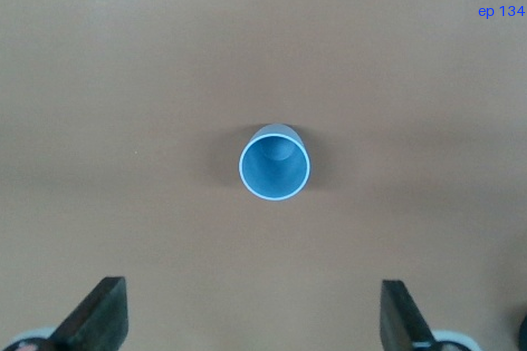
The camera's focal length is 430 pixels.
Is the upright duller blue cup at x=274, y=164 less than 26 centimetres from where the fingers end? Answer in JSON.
{"result": false}
